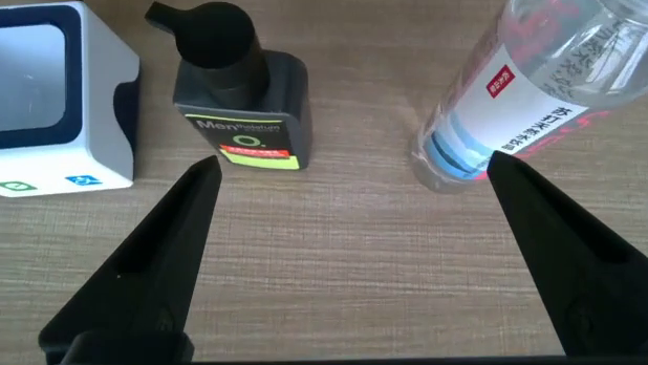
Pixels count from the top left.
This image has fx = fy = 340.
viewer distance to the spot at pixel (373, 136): 27.0 cm
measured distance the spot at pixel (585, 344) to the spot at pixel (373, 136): 20.7 cm
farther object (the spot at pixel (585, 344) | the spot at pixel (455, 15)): the spot at pixel (455, 15)
